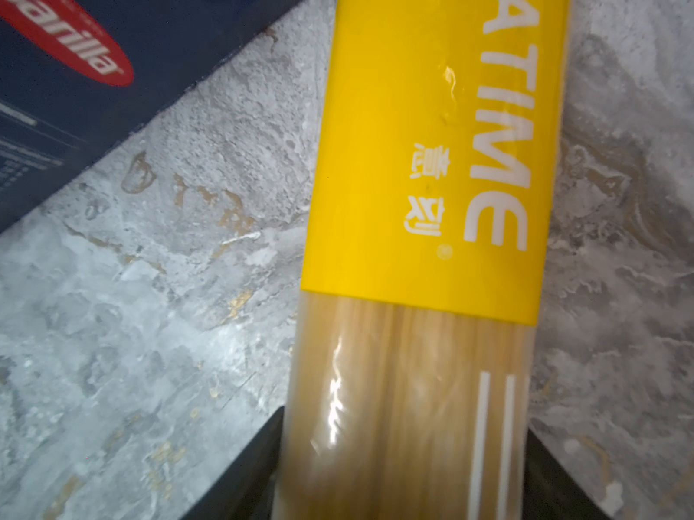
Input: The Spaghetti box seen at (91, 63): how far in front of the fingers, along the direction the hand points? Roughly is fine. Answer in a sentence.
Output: In the gripper's forward direction, the gap from the tips to the Spaghetti box measures 5 cm.
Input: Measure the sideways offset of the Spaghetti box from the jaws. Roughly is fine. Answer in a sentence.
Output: To be in line with the Spaghetti box, the fingertips should slide 9 cm left.
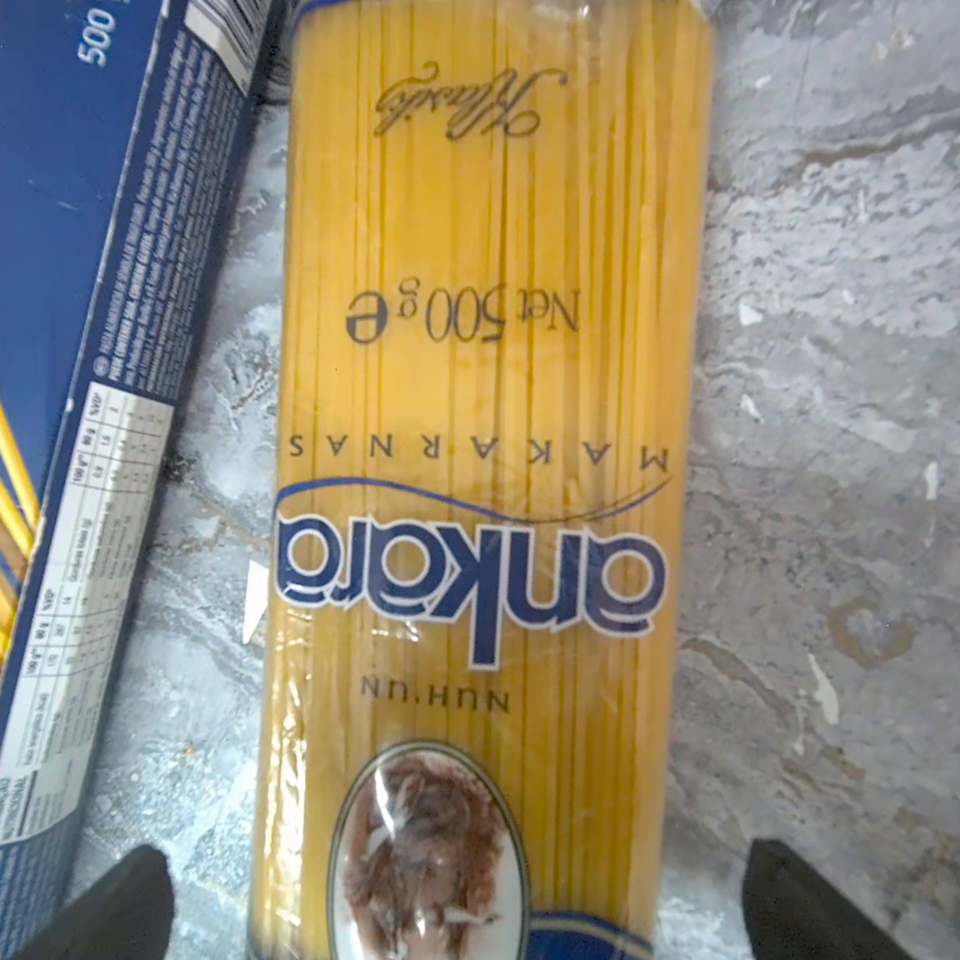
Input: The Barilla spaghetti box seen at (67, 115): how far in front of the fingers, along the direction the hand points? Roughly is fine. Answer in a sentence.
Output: In the gripper's forward direction, the gap from the tips to the Barilla spaghetti box seen at (67, 115) measures 8 cm.
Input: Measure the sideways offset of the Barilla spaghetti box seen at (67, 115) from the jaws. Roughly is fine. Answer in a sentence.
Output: To be in line with the Barilla spaghetti box seen at (67, 115), the fingertips should slide 7 cm left.
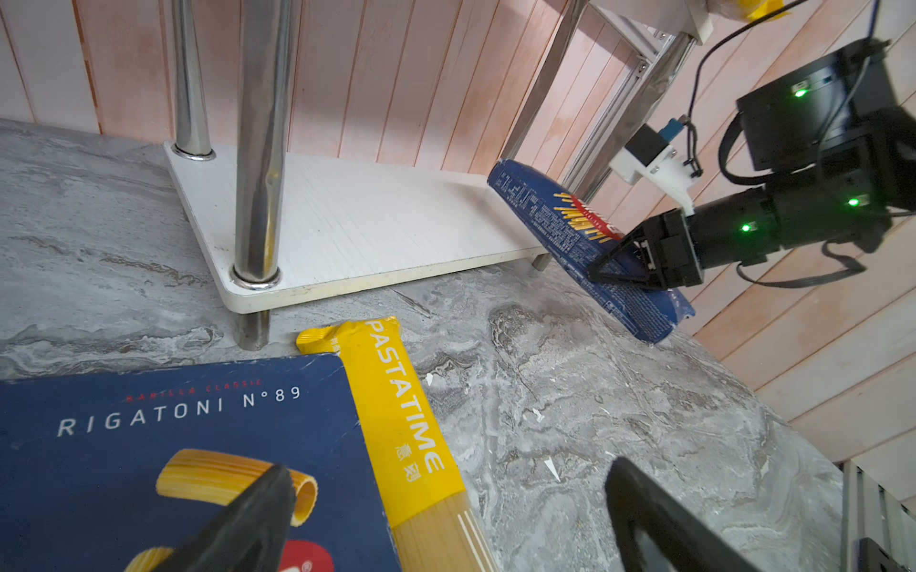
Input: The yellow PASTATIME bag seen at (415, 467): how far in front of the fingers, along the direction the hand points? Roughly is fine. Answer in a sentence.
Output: In the gripper's forward direction, the gap from the tips to the yellow PASTATIME bag measures 7 cm.
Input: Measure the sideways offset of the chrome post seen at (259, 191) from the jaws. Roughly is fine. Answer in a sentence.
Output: To be in line with the chrome post seen at (259, 191), the fingertips should slide 10 cm left.
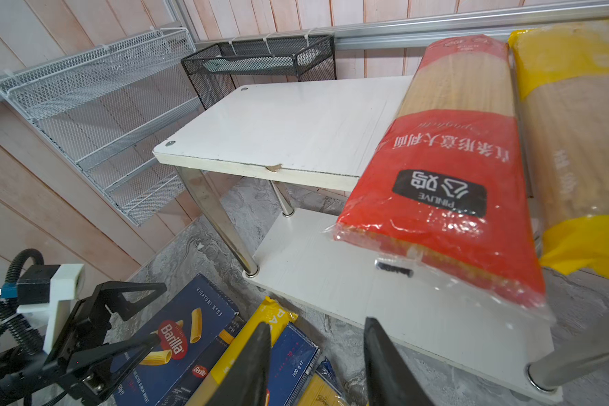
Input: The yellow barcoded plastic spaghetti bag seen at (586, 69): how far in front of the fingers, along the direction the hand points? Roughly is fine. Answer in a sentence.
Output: In the gripper's forward direction, the gap from the tips to the yellow barcoded plastic spaghetti bag seen at (586, 69) measures 12 cm.
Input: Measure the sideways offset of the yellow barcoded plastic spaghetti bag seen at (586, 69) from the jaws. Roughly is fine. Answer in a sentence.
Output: To be in line with the yellow barcoded plastic spaghetti bag seen at (586, 69), the fingertips should slide 19 cm right.
